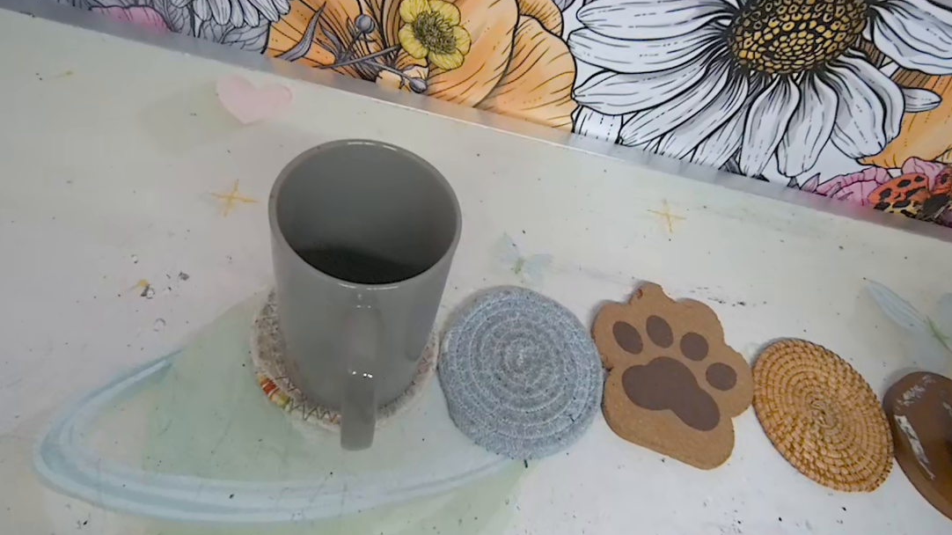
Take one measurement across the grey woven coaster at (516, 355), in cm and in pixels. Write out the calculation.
Real size ≈ 10.7 cm
Edges: (494, 451), (545, 297)
Size in the image = √((545 − 494)² + (451 − 297)²) = 162 px
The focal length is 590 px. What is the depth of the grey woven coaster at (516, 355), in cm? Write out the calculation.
Depth = focal length × real size ÷ size in the image = 590 × 10.7 ÷ 162 = 39.0 cm
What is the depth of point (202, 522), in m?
0.28
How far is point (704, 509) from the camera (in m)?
0.35
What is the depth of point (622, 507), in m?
0.34
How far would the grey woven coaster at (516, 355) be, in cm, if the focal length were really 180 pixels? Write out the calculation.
Depth = focal length × real size ÷ size in the image = 180 × 10.7 ÷ 162 = 11.9 cm
